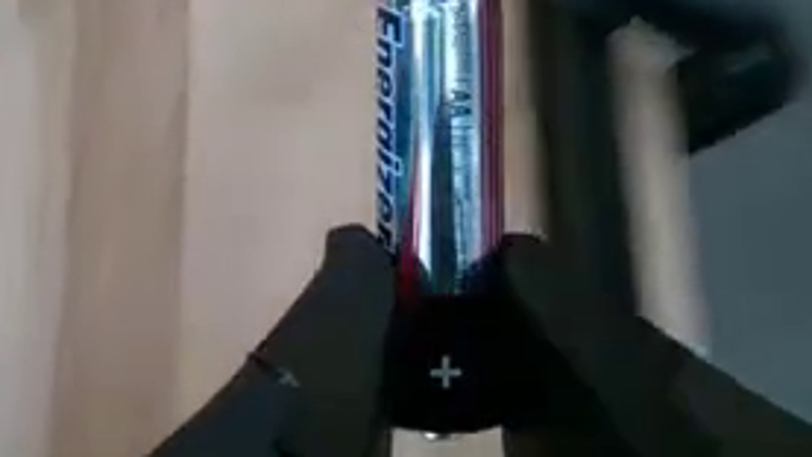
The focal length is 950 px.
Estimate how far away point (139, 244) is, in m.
0.229
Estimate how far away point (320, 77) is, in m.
0.253
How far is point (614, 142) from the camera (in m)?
0.252
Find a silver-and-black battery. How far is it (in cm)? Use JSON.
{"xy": [438, 147], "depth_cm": 9.7}
